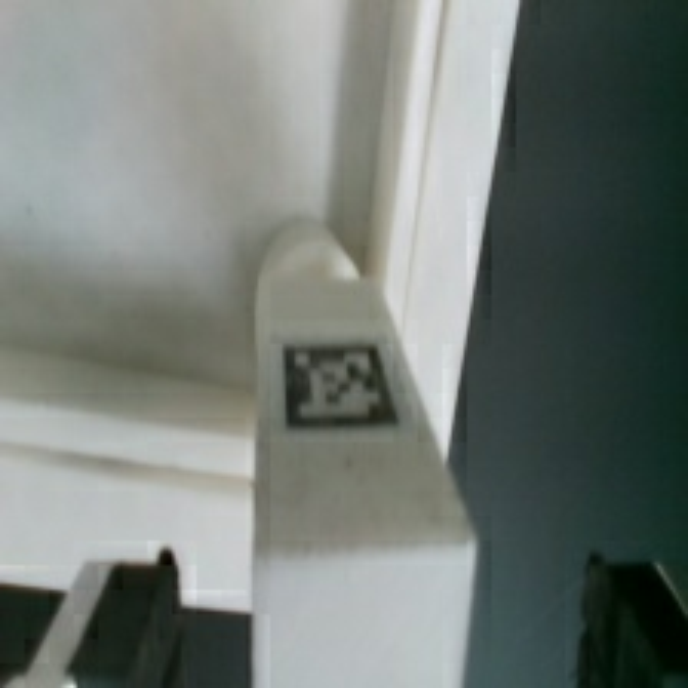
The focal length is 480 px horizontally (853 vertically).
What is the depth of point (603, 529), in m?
0.21
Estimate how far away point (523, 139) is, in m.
0.17
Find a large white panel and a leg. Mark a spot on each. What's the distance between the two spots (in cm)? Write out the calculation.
Large white panel: pixel (155, 216), depth: about 14.8 cm
Leg: pixel (345, 462), depth: about 7.6 cm
Gap across the image: about 6.6 cm
Depth gap = 14.8 - 7.6 = 7.2 cm
Straight-line distance = sqrt(gap across the image^2 + depth gap^2) = sqrt(6.6^2 + 7.2^2) = 9.8 cm
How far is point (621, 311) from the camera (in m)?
0.20
